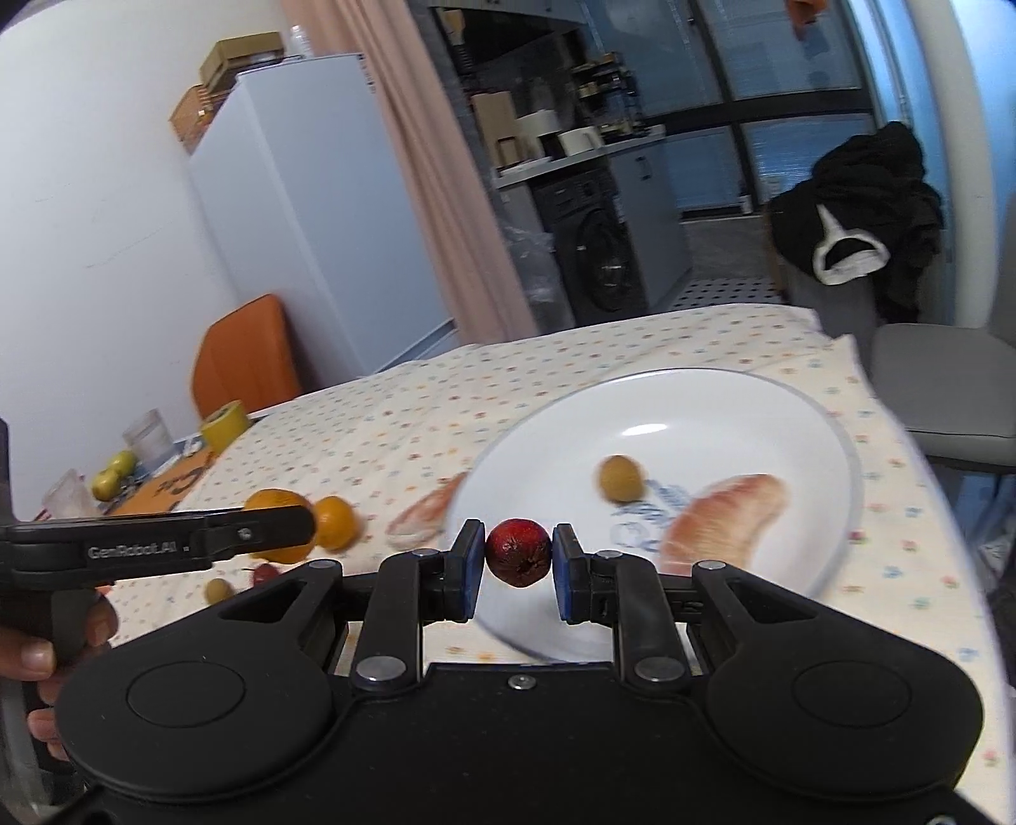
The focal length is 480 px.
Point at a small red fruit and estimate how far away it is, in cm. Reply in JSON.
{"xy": [516, 545], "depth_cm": 12.8}
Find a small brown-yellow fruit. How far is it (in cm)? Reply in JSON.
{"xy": [622, 485], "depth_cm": 25.2}
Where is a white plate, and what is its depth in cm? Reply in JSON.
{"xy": [696, 428], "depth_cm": 27.5}
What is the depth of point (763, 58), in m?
1.682
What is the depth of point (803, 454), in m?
0.212
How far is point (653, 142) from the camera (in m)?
2.220
